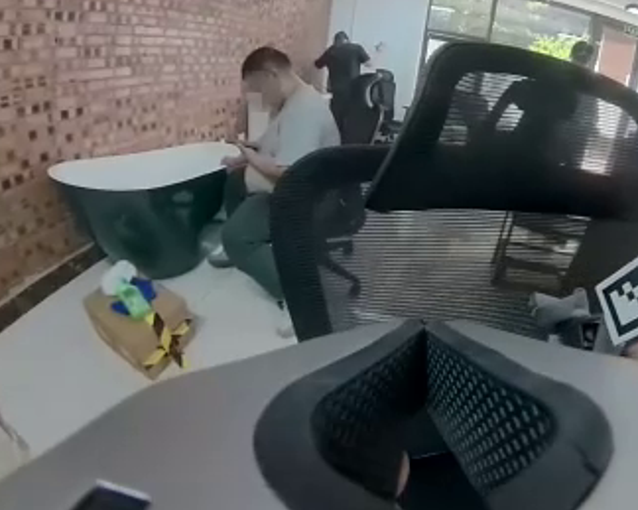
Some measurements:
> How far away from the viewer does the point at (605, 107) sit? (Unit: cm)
About 17 cm.
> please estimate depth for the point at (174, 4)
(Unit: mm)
About 1492 mm.
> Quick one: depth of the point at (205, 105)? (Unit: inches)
About 84 in.
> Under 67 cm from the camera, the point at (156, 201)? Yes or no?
No.
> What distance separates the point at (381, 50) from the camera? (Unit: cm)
About 324 cm.
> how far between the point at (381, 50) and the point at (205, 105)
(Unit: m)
About 2.51 m.
